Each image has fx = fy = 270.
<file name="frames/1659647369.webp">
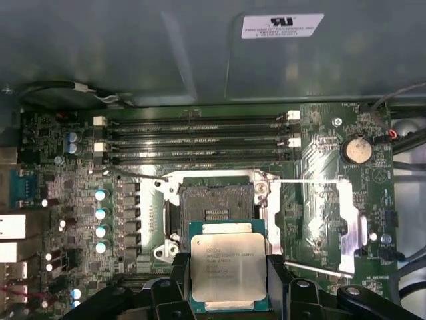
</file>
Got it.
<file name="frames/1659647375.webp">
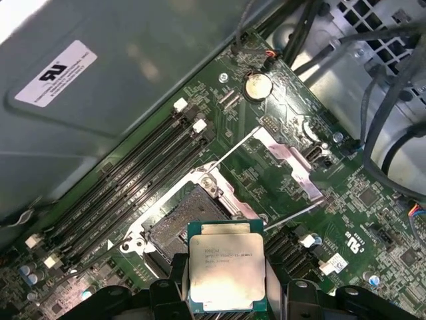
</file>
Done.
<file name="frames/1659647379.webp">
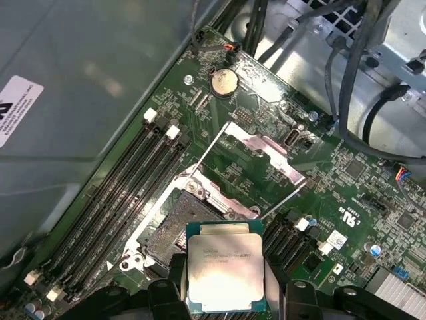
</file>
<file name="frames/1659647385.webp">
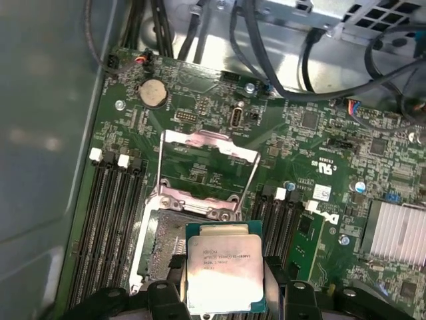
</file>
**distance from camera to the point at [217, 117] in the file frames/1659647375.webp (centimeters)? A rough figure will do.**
21

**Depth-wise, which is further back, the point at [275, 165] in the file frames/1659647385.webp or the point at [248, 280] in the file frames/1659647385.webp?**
point at [275, 165] in the file frames/1659647385.webp

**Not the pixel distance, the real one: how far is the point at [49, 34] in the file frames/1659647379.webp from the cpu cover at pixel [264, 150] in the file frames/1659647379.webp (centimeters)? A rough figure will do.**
15

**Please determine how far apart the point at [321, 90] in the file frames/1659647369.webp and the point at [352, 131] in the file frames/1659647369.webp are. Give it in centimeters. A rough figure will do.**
5

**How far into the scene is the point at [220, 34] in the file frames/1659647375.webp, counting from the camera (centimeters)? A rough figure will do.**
18

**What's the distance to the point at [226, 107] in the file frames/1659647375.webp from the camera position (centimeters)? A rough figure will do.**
21

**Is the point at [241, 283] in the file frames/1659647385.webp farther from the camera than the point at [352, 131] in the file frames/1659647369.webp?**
no

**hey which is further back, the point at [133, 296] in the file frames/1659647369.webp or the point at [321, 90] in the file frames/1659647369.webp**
point at [321, 90] in the file frames/1659647369.webp

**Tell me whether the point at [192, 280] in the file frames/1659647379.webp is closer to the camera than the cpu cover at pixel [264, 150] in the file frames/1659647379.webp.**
yes

